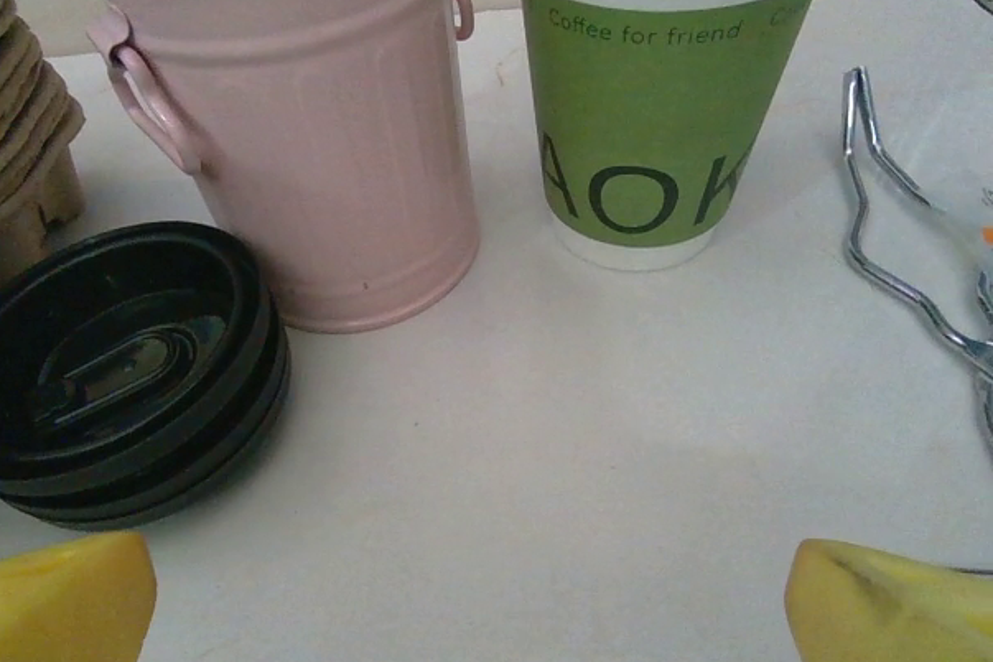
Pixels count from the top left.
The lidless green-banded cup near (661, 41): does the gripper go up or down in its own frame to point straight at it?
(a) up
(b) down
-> a
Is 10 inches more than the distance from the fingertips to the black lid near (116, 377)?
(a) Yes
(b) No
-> a
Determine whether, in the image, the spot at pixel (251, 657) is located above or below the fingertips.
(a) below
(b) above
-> a
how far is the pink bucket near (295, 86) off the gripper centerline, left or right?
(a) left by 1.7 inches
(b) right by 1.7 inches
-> a
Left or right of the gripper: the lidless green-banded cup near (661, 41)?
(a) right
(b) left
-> a
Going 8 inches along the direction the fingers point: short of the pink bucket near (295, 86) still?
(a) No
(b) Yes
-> a
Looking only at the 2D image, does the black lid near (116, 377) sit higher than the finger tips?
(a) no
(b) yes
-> b
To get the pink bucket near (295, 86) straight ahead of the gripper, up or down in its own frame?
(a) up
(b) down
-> a
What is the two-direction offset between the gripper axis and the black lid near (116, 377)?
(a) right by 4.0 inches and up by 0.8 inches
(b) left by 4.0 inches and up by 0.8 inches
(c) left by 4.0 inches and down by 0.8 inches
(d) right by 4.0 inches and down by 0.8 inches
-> c
